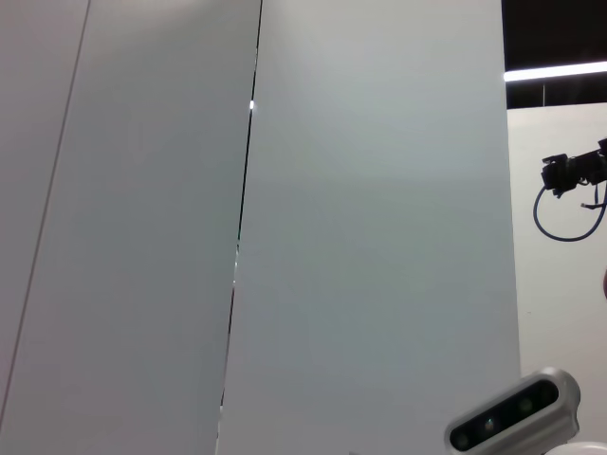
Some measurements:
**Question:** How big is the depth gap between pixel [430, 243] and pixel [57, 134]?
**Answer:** 279 mm.

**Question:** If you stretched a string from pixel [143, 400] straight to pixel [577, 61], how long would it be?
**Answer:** 3355 mm.

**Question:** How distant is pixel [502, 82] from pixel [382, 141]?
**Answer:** 191 mm.

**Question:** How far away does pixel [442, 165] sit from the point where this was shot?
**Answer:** 840 mm.

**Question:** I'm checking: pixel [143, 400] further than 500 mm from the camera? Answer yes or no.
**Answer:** Yes.

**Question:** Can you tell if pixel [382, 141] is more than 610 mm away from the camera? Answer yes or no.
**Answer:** Yes.

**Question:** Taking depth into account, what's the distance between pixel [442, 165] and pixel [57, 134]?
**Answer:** 529 mm.

